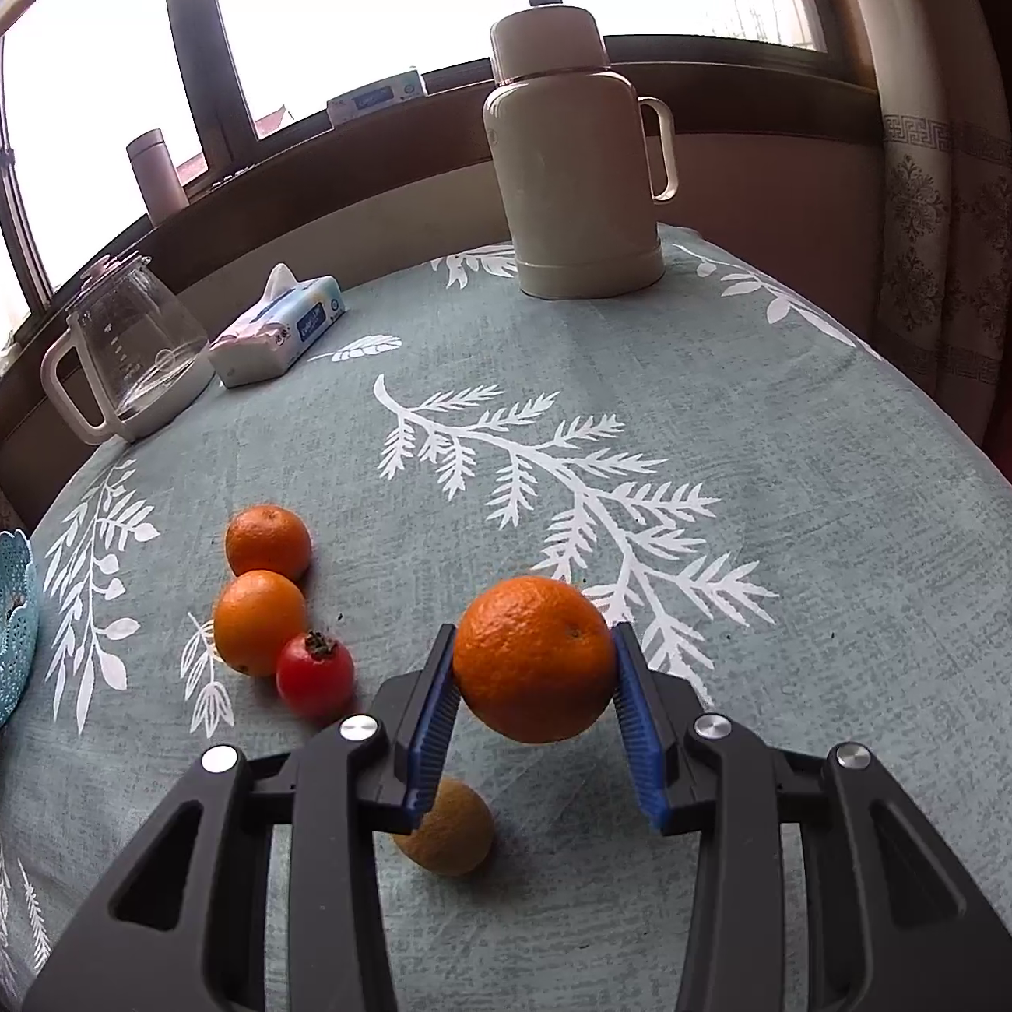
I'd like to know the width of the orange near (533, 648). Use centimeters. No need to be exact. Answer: about 3 cm
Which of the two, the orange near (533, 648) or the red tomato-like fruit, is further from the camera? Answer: the red tomato-like fruit
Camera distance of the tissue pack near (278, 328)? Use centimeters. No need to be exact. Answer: about 36 cm
